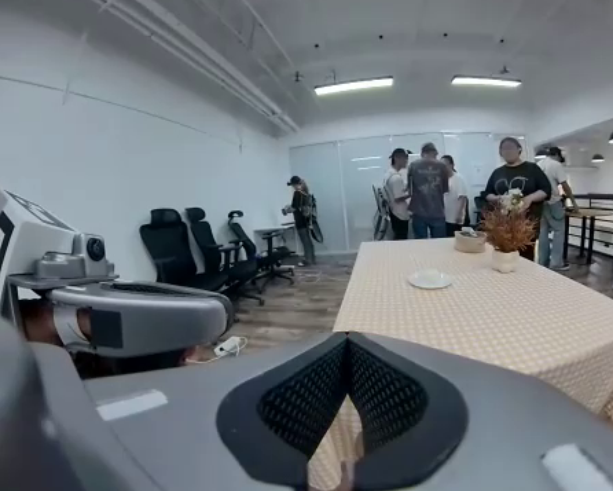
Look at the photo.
Input: please estimate depth for the spot at pixel column 480, row 321
Reply in plain English.
Output: 0.37 meters, roughly.
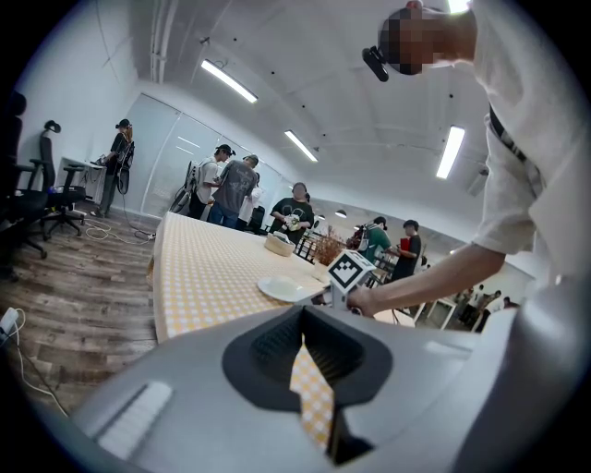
Input: please estimate depth for the spot at pixel column 307, row 263
Reply in plain English.
Output: 0.87 meters, roughly.
